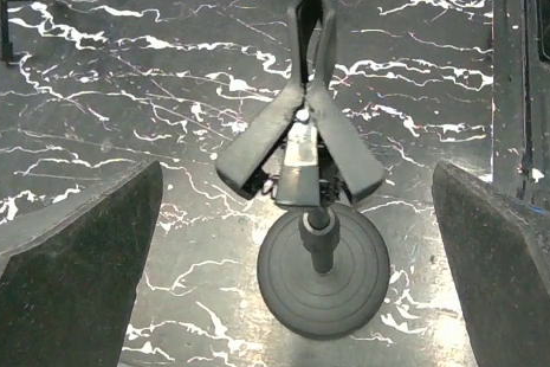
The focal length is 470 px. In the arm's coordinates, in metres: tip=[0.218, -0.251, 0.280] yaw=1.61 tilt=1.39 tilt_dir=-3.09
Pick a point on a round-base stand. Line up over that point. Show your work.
Round-base stand: at (319, 307)
Where the gripper would land: (296, 172)
Error right in the picture ≈ 0.001 m
Error up in the picture ≈ -0.009 m
Picture right, in the arm's axes = (cos(yaw), sin(yaw)) = (cos(1.61), sin(1.61)) = (-0.039, 0.999)
Picture up, in the arm's axes = (-sin(yaw), cos(yaw)) = (-0.999, -0.039)
Move = error right * picture right + error up * picture up = 0.001 * (-0.039, 0.999) + (-0.009) * (-0.999, -0.039) = (0.009, 0.001) m
New position = tip + move = (0.218, -0.251) + (0.009, 0.001) = (0.227, -0.250) m
Length of the move = sqrt(0.009^2 + 0.001^2) = 0.009 m
Already lined up (within 0.02 m)? 0.009 < 0.02, so yes
